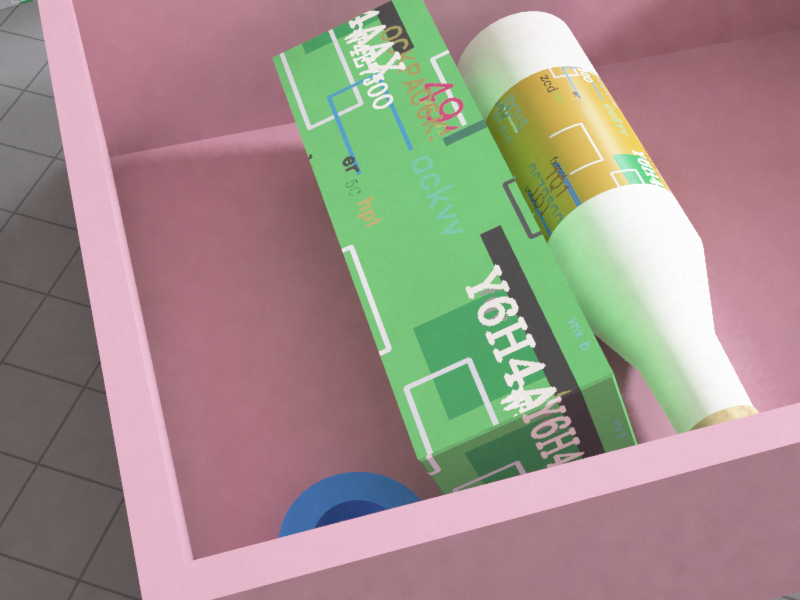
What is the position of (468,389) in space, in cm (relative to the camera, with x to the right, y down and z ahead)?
(2.2, 2.9, 37.0)

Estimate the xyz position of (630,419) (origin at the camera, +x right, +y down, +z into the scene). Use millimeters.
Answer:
(92, 48, 458)

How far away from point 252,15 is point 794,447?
0.307 meters

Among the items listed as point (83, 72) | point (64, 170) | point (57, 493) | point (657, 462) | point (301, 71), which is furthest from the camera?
point (64, 170)

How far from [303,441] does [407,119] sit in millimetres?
131

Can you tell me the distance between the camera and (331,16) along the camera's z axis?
20.46 inches

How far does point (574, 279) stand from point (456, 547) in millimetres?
176

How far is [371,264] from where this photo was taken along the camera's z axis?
40.9cm

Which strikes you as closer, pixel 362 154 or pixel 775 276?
pixel 362 154

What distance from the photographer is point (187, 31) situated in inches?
19.80

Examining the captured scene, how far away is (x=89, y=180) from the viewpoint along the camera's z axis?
1.218 ft

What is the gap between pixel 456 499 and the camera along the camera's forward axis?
0.301 metres

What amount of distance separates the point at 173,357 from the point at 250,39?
15.0 centimetres

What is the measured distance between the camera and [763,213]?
0.531 meters

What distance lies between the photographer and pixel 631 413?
0.460 meters

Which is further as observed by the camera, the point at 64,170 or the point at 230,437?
the point at 64,170

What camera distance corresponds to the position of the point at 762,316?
0.493 meters

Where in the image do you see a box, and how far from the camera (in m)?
(447, 257), 0.401 m
